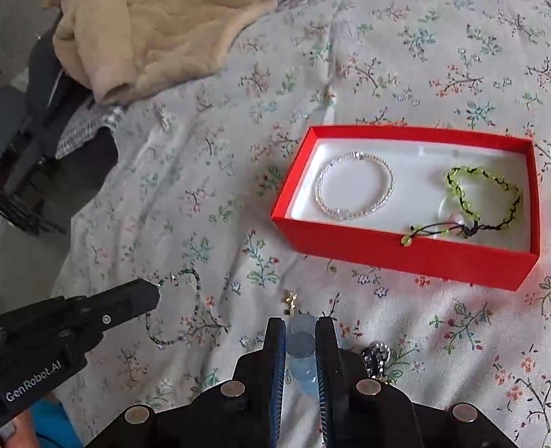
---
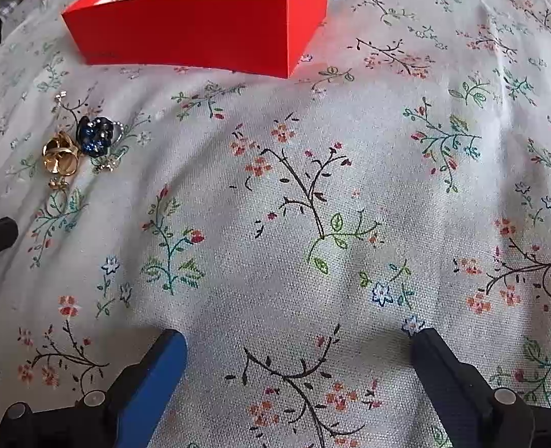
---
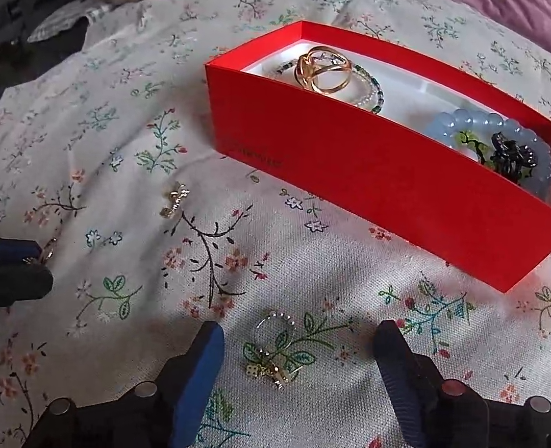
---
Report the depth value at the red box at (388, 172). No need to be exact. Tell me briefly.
About 123 mm from the camera.
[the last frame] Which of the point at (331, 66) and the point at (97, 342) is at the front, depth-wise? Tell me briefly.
The point at (97, 342) is closest.
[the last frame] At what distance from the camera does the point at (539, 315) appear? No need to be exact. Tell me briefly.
It's roughly 106 mm from the lens.
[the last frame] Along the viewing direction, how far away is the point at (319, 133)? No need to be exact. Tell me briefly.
That's 131 mm.
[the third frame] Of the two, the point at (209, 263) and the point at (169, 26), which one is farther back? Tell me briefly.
The point at (169, 26), by depth.
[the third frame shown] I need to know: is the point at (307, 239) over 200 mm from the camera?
nope
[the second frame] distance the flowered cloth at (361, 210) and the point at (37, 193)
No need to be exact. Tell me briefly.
It comes to 189 mm.
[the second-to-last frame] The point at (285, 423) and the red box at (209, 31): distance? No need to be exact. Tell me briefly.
Close to 197 mm.
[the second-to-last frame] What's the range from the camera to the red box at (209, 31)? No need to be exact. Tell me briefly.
The red box at (209, 31) sits about 155 mm away.
